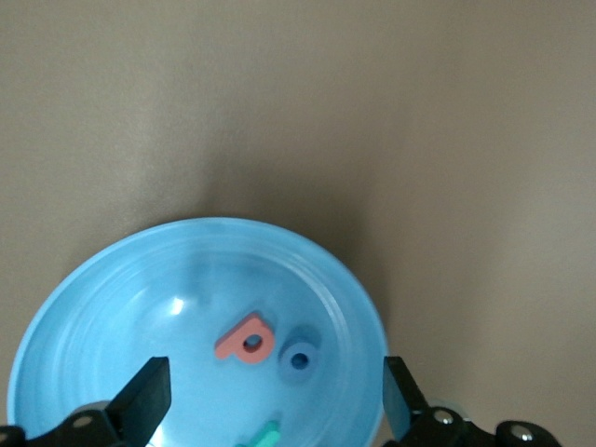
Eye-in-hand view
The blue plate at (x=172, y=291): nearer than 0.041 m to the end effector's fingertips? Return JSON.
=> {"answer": false}
